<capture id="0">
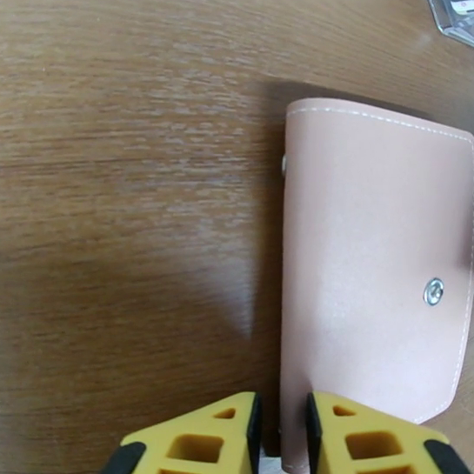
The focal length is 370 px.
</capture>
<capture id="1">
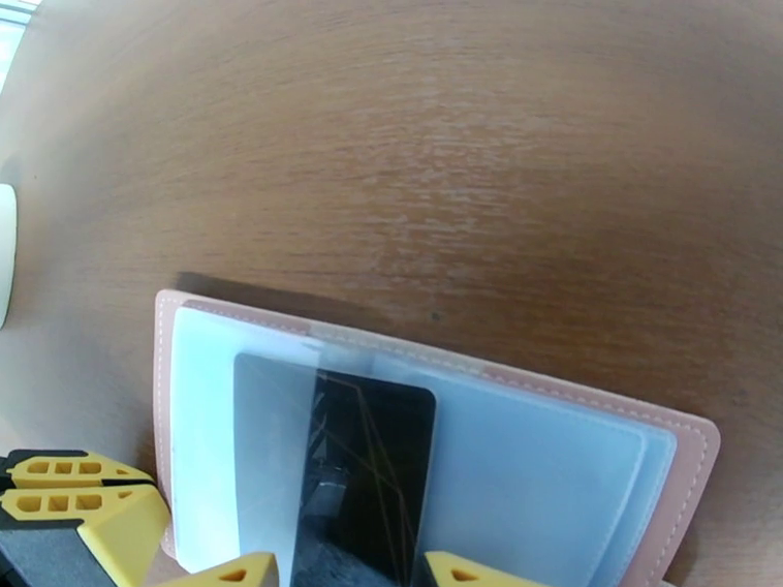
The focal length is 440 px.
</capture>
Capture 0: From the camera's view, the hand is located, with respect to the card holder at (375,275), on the left.
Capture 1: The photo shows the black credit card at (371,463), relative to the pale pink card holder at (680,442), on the left.
